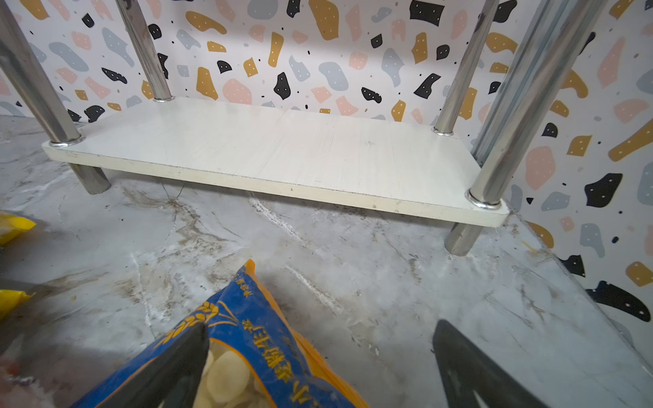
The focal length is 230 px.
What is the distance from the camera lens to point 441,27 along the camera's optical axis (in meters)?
0.371

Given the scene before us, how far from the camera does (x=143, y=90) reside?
0.460 metres

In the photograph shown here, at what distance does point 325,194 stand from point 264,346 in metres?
0.134

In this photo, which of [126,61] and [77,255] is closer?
[77,255]

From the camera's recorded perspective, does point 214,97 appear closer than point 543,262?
No

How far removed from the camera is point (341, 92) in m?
0.439

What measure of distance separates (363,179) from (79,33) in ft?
1.866

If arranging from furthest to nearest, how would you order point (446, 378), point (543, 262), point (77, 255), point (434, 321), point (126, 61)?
point (126, 61) → point (543, 262) → point (77, 255) → point (434, 321) → point (446, 378)

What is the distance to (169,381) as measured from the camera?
2.77 inches

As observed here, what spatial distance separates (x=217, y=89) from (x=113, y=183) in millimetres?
242

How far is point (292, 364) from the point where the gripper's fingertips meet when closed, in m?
0.042

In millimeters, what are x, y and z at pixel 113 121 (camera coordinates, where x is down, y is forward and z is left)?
(-104, 312, 285)

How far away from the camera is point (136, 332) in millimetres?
180

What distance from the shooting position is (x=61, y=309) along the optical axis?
19.0cm

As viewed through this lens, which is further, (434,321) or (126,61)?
(126,61)

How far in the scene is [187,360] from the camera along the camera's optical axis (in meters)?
0.079

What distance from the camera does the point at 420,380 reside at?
165mm

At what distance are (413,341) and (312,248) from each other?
0.122 meters

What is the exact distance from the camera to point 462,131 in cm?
46.3

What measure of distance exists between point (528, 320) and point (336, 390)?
0.647 ft

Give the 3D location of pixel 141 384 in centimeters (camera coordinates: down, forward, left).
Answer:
(4.7, 6.3, 5.0)

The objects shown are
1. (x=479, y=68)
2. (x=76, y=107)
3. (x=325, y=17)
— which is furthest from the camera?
(x=76, y=107)

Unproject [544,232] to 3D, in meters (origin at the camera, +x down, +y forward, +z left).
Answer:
(0.042, 0.344, -0.336)

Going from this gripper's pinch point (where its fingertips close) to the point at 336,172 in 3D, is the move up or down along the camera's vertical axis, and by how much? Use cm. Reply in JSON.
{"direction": "up", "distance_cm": 8.1}

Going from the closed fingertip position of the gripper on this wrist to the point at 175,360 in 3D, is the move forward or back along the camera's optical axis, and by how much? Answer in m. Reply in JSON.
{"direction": "back", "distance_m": 0.022}

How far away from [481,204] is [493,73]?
1.058ft

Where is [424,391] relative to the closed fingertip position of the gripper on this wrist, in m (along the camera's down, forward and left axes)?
(0.073, 0.066, -0.073)
